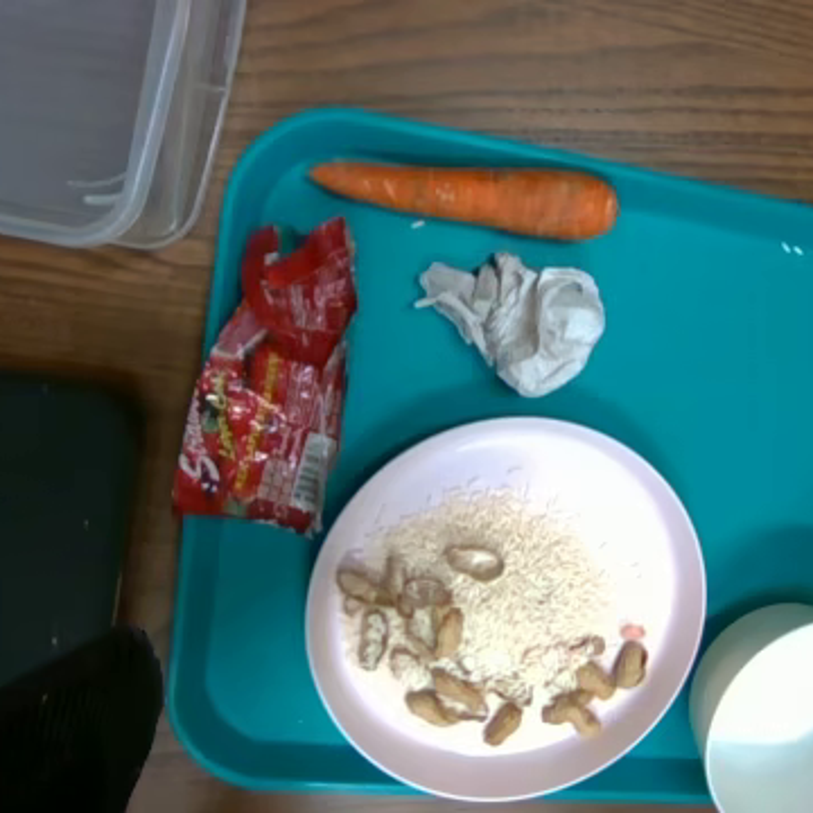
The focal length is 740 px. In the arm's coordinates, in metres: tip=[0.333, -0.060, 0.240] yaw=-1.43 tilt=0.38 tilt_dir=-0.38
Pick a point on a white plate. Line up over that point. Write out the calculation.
White plate: at (545, 459)
Spot straight below the gripper: (400, 415)
Offset right in the image: about 0.066 m
Offset up in the image: about -0.021 m
Image right, in the arm's axes = (cos(yaw), sin(yaw)) = (cos(-1.43), sin(-1.43)) = (0.140, -0.990)
Image up, in the arm's axes = (-sin(yaw), cos(yaw)) = (0.990, 0.140)
Move = offset right * image right + offset up * image up = 0.066 * (0.140, -0.990) + (-0.021) * (0.990, 0.140) = (-0.012, -0.068) m
Goal = tip + move = (0.333, -0.060) + (-0.012, -0.068) = (0.321, -0.128) m
Distance to move = sqrt((-0.012)^2 + (-0.068)^2) = 0.069 m
Lined up before the move (within 0.02 m)? 0.069 >= 0.02, so no
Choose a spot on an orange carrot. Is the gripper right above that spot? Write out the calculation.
Orange carrot: at (556, 204)
Spot straight below the gripper: (400, 415)
Offset right in the image: about 0.063 m
Offset up in the image: about 0.091 m
Image right, in the arm's axes = (cos(yaw), sin(yaw)) = (cos(-1.43), sin(-1.43)) = (0.140, -0.990)
Image up, in the arm's axes = (-sin(yaw), cos(yaw)) = (0.990, 0.140)
Move = offset right * image right + offset up * image up = 0.063 * (0.140, -0.990) + 0.091 * (0.990, 0.140) = (0.099, -0.050) m
Goal = tip + move = (0.333, -0.060) + (0.099, -0.050) = (0.432, -0.110) m
Distance to move = sqrt(0.099^2 + (-0.050)^2) = 0.111 m
Lined up (within 0.02 m)? 0.111 >= 0.02, so no
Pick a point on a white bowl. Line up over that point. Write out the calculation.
White bowl: at (771, 696)
Spot straight below the gripper: (400, 415)
Offset right in the image: about 0.191 m
Offset up in the image: about -0.153 m
Image right, in the arm's axes = (cos(yaw), sin(yaw)) = (cos(-1.43), sin(-1.43)) = (0.140, -0.990)
Image up, in the arm's axes = (-sin(yaw), cos(yaw)) = (0.990, 0.140)
Move = offset right * image right + offset up * image up = 0.191 * (0.140, -0.990) + (-0.153) * (0.990, 0.140) = (-0.125, -0.211) m
Goal = tip + move = (0.333, -0.060) + (-0.125, -0.211) = (0.208, -0.271) m
Distance to move = sqrt((-0.125)^2 + (-0.211)^2) = 0.245 m
Lined up before the move (within 0.02 m)? 0.245 >= 0.02, so no
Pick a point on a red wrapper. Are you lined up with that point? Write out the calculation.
Red wrapper: at (265, 414)
Spot straight below the gripper: (400, 415)
Offset right in the image: about -0.056 m
Offset up in the image: about 0.004 m
Image right, in the arm's axes = (cos(yaw), sin(yaw)) = (cos(-1.43), sin(-1.43)) = (0.140, -0.990)
Image up, in the arm's axes = (-sin(yaw), cos(yaw)) = (0.990, 0.140)
Move = offset right * image right + offset up * image up = -0.056 * (0.140, -0.990) + 0.004 * (0.990, 0.140) = (-0.004, 0.056) m
Goal = tip + move = (0.333, -0.060) + (-0.004, 0.056) = (0.329, -0.004) m
Distance to move = sqrt((-0.004)^2 + 0.056^2) = 0.056 m
Lined up (within 0.02 m)? 0.056 >= 0.02, so no
